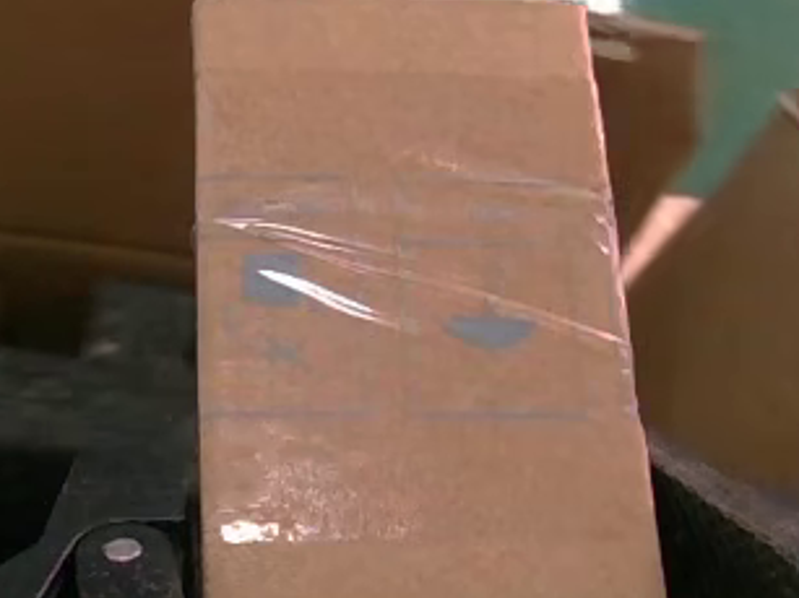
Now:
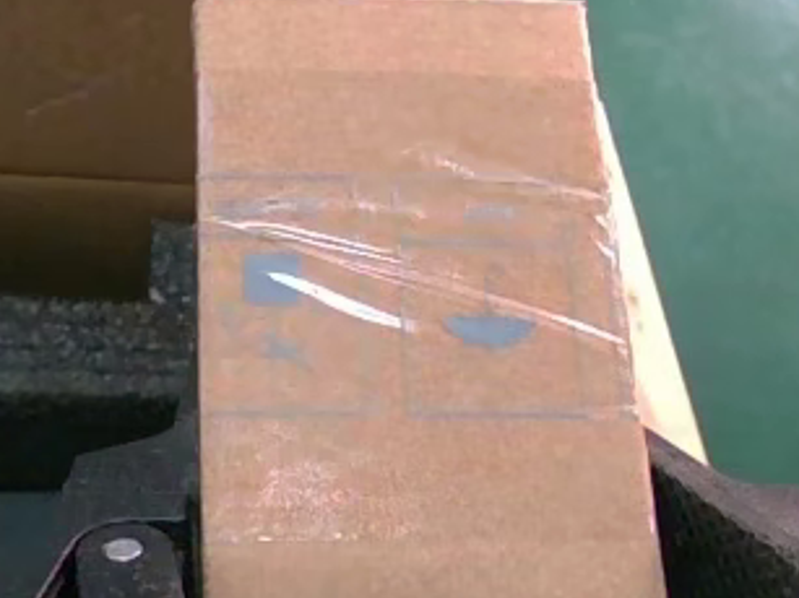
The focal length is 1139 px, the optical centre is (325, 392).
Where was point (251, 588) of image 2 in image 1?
moved
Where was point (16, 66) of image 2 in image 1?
hidden
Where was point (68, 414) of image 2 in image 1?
hidden
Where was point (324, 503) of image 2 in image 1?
moved
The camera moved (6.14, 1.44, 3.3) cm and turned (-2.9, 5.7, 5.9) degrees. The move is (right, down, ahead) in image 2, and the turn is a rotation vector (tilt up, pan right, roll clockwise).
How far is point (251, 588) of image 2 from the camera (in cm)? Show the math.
In image 1: it moved, so can't triangulate
Depth ≈ 11.9 cm
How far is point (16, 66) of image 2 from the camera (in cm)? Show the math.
In image 1: hidden, so can't triangulate
Depth ≈ 38.0 cm
